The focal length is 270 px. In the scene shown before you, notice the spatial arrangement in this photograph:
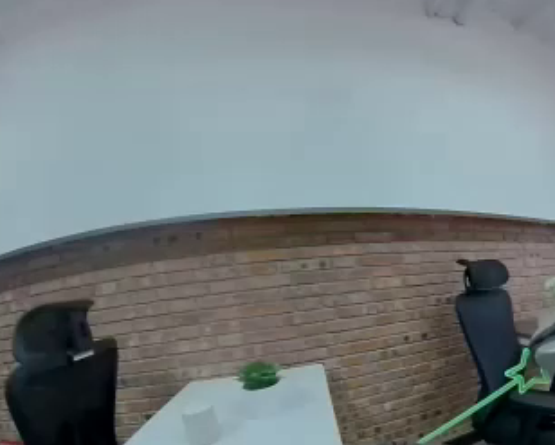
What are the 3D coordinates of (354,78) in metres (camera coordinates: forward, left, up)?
(1.353, -0.326, 0.740)

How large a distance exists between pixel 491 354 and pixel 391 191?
2.875 ft

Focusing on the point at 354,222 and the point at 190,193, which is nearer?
the point at 190,193

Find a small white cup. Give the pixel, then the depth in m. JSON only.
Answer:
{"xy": [202, 424], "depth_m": 0.587}

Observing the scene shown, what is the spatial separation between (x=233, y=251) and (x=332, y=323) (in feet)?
1.841

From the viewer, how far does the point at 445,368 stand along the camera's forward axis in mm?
1124

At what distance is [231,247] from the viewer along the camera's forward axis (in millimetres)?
1305

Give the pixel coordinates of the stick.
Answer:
(465, 413)

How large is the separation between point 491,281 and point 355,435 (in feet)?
3.431

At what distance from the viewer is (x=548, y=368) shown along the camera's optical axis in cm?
11.8

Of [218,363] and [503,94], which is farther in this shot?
[503,94]

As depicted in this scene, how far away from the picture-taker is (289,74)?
1.354 meters

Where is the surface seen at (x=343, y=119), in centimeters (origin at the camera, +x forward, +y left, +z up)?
(129.5, -27.7, 49.0)

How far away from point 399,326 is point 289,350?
0.565m

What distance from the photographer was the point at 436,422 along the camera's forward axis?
104.6 cm

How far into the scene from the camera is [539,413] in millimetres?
443

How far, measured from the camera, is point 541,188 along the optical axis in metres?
1.235

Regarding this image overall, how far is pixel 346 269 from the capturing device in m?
1.271

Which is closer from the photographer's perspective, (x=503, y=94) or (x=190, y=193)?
(x=190, y=193)
